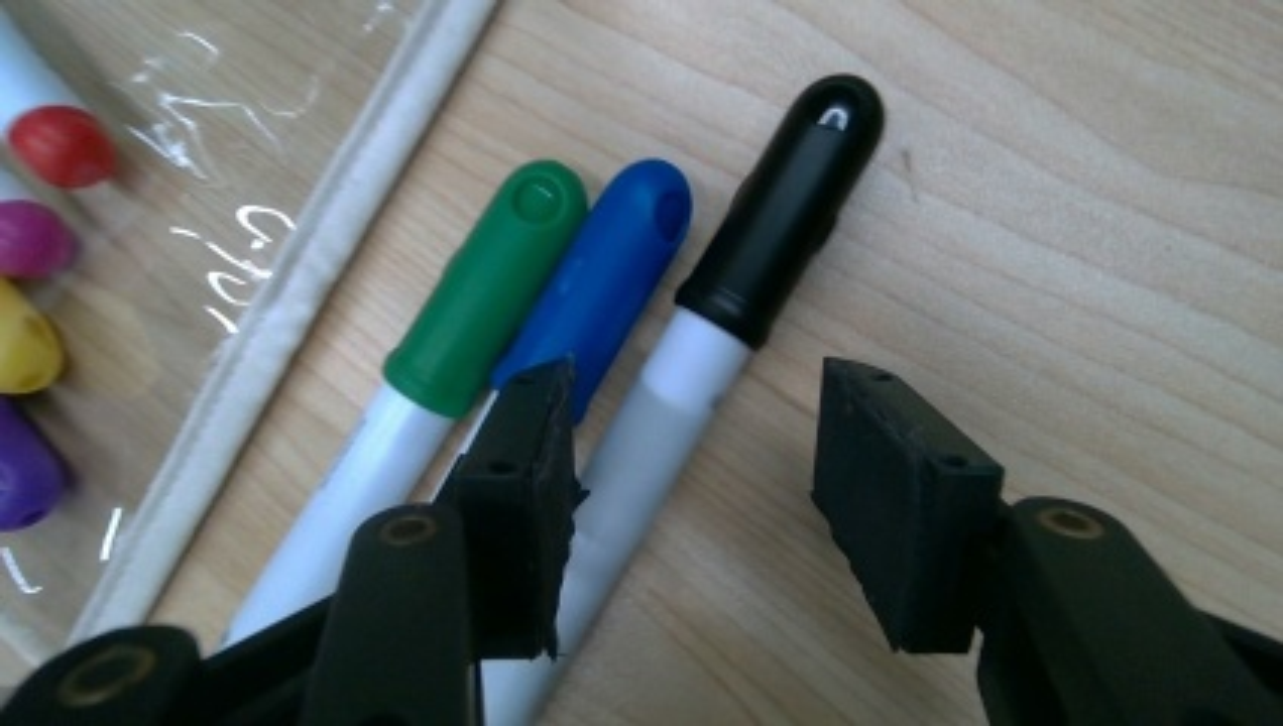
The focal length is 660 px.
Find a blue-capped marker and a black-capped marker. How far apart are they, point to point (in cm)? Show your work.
Blue-capped marker: at (606, 285), depth: about 10.8 cm
Black-capped marker: at (712, 364), depth: about 10.7 cm
Offset in the image plane: about 2.2 cm
Depth offset = 10.8 - 10.7 = 0.1 cm
Distance = sqrt(offset in the image plane^2 + depth offset^2) = sqrt(2.2^2 + 0.1^2) = 2.2 cm
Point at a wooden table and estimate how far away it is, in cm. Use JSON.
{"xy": [1060, 195], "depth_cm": 11.4}
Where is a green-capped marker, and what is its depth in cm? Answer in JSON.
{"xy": [485, 285], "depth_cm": 11.0}
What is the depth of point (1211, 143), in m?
0.111
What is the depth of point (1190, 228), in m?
0.111
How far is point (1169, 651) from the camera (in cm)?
5.0
